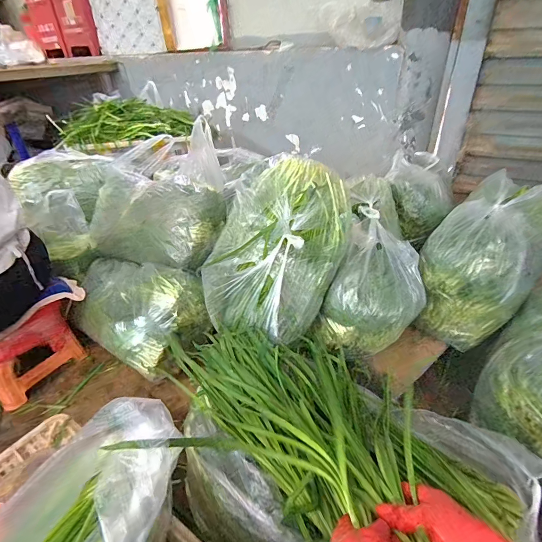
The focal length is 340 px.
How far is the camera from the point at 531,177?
1467mm

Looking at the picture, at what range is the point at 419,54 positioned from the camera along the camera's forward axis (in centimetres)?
129.9

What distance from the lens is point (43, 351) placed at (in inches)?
39.51

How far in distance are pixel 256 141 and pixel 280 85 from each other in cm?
31.1

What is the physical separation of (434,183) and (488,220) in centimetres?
26.8

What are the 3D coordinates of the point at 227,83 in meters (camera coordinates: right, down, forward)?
(-0.227, -0.980, 1.781)

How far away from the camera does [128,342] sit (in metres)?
0.950

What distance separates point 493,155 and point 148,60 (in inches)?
73.26

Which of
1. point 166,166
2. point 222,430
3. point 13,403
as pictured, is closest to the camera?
point 222,430

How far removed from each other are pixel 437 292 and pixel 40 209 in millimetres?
1205

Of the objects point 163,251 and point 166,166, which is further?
point 166,166

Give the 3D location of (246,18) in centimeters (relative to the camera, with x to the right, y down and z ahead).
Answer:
(-12.3, -128.3, 173.6)

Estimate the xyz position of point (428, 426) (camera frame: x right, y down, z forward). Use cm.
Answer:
(29.1, 28.7, 63.2)

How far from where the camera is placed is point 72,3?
80.26 inches

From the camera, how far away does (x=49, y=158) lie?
4.508 ft

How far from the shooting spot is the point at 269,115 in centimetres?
178.2

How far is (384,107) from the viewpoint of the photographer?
4.791 feet

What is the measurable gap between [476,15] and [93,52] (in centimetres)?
217.4

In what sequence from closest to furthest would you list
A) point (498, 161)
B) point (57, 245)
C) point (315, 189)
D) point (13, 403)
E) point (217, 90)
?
point (315, 189) < point (13, 403) < point (57, 245) < point (498, 161) < point (217, 90)

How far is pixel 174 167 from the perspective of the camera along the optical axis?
130.8cm

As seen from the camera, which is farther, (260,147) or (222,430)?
(260,147)

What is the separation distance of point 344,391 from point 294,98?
57.94 inches

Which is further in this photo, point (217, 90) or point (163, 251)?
point (217, 90)
